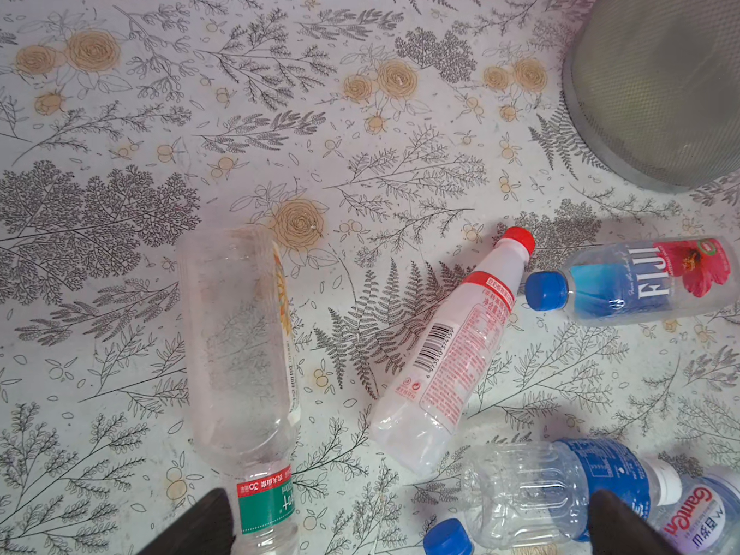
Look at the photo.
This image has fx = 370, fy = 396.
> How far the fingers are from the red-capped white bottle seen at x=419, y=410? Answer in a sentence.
The gap is 13.9 centimetres.
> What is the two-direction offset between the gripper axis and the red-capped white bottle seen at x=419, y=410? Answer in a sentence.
Move the gripper 0.2 centimetres to the right and 7.8 centimetres down.
